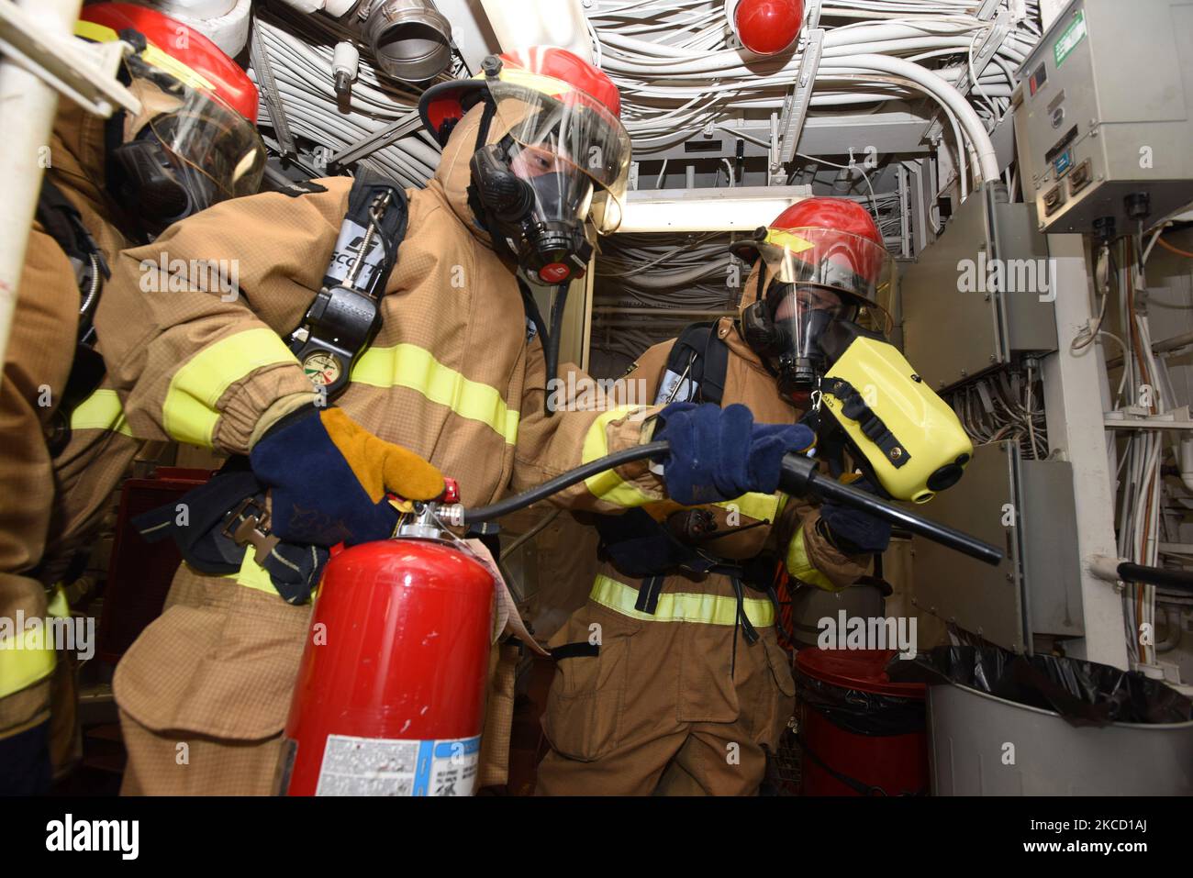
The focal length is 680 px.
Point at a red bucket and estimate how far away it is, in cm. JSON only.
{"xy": [859, 726], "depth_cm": 147.1}
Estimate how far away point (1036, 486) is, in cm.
136.3
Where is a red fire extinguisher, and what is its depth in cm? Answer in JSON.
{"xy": [393, 670], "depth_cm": 68.6}
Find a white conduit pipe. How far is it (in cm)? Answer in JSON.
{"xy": [938, 94], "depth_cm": 161.1}
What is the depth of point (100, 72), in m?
0.527
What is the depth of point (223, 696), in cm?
76.3
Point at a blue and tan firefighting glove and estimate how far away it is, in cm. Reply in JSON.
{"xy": [335, 480], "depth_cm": 76.0}
